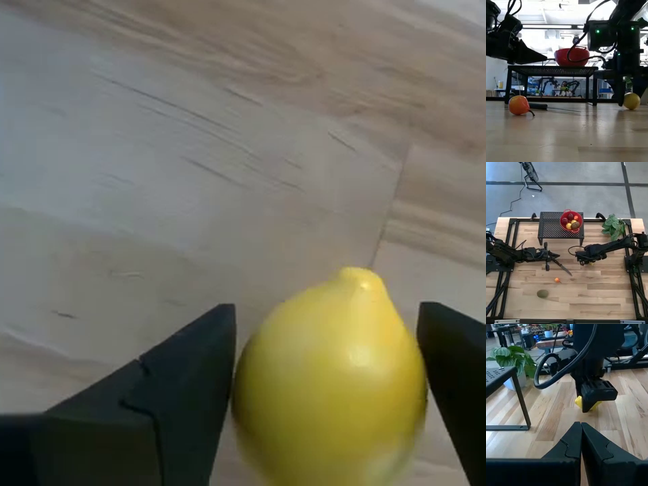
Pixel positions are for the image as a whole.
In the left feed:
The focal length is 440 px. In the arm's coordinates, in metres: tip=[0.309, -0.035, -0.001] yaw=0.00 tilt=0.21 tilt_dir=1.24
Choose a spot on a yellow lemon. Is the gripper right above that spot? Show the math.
Yellow lemon: pixel (328, 378)
Spot straight below the gripper: (336, 318)
Gap right in the picture ≈ -0.005 m
Gap up in the picture ≈ -0.003 m
Picture right, in the arm's axes = (cos(yaw), sin(yaw)) = (cos(0.00), sin(0.00)) = (1.000, 0.000)
Picture up, in the arm's axes = (-sin(yaw), cos(yaw)) = (0.000, 1.000)
Move = gap right · picture right + gap up · picture up = -0.005 · (1.000, 0.000) + (-0.003) · (0.000, 1.000) = (-0.005, -0.003) m
Goal = tip + move = (0.309, -0.035) + (-0.005, -0.003) = (0.304, -0.038) m
Distance to move = √((-0.005)² + (-0.003)²) = 0.006 m
Lined up (within 0.02 m)? 0.006 < 0.02, so yes
